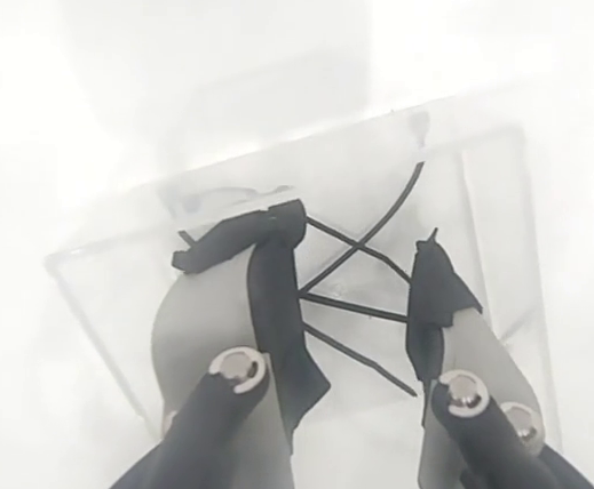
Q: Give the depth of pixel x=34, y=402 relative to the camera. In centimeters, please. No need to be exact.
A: 17 cm
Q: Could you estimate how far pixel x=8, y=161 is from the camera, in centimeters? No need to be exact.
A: 14 cm
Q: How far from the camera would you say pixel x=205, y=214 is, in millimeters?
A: 142 mm
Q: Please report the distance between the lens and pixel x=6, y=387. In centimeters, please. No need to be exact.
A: 17 cm
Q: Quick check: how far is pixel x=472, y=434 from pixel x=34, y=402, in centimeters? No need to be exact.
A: 14 cm
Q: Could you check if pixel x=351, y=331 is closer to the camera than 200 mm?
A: yes
